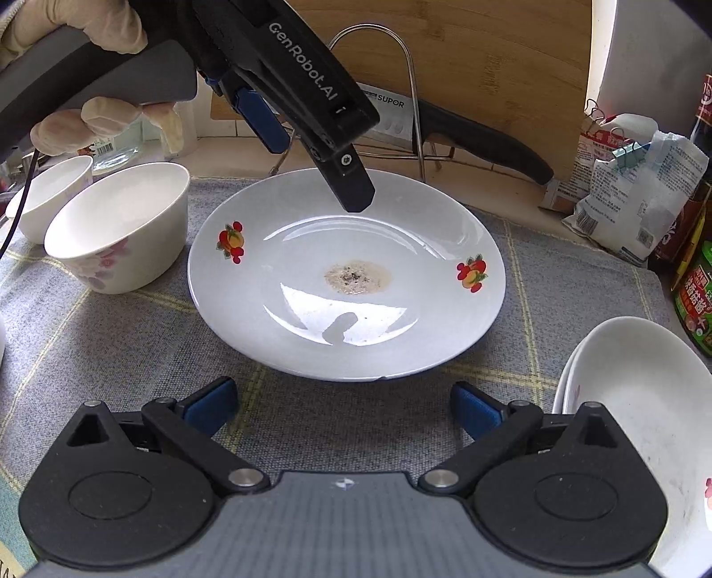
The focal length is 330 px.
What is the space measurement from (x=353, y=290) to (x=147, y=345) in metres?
0.125

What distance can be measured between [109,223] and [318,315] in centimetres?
18.2

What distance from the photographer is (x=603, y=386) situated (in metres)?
0.142

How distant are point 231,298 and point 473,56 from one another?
0.271 meters

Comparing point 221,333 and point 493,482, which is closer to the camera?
point 493,482

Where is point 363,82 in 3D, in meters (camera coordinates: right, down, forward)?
(0.016, -0.189, 0.235)

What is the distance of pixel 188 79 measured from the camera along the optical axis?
0.381 ft

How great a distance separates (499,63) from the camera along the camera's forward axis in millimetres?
204

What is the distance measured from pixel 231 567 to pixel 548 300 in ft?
0.781

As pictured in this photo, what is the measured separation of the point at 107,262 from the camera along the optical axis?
5.79 inches

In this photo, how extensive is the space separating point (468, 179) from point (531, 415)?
0.303 m

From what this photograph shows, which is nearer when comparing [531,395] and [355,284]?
[531,395]

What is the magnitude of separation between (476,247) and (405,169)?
156 millimetres

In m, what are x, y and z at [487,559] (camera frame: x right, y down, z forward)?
(0.021, 0.037, 0.034)

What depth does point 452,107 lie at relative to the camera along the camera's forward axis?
0.234 meters

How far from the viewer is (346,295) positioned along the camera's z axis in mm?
191

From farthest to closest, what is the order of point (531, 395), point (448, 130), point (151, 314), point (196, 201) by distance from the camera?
point (196, 201) > point (448, 130) > point (151, 314) > point (531, 395)

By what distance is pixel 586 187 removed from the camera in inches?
10.31

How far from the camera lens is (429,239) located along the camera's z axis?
22.2 centimetres

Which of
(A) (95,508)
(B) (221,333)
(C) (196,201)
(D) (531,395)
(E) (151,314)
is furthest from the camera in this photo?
(C) (196,201)

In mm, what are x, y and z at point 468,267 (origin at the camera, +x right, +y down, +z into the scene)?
(76, -23, 194)

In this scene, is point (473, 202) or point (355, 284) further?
point (473, 202)

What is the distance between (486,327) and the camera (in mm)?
144
